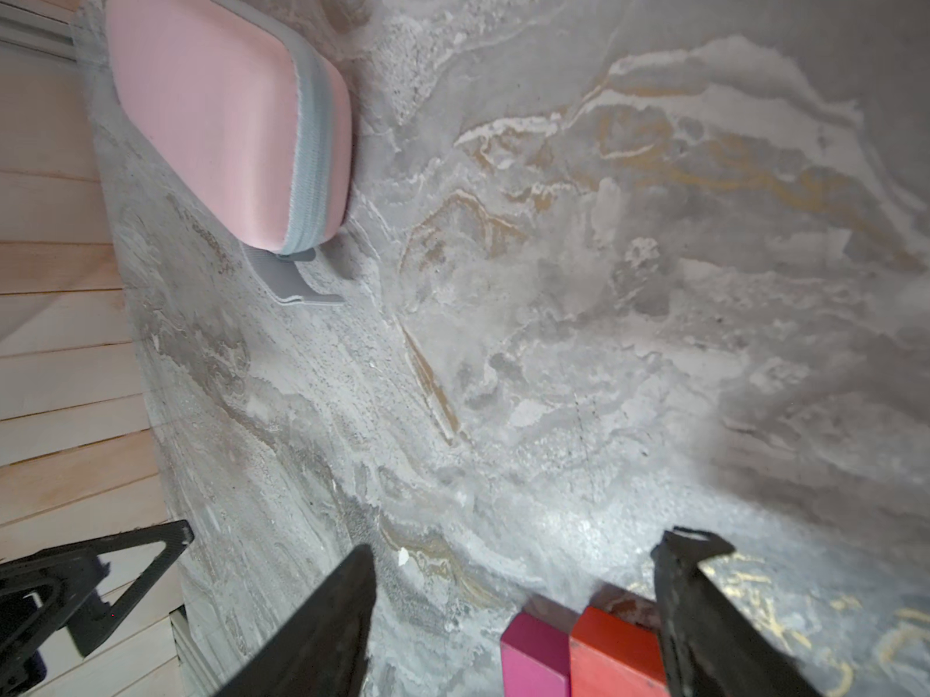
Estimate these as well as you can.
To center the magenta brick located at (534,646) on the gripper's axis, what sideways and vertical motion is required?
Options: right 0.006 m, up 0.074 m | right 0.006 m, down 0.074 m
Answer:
right 0.006 m, down 0.074 m
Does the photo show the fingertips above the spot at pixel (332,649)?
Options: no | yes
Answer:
yes
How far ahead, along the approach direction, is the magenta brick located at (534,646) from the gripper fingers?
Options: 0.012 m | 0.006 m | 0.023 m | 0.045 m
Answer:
0.023 m
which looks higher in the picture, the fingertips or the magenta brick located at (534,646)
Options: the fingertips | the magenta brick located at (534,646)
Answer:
the fingertips
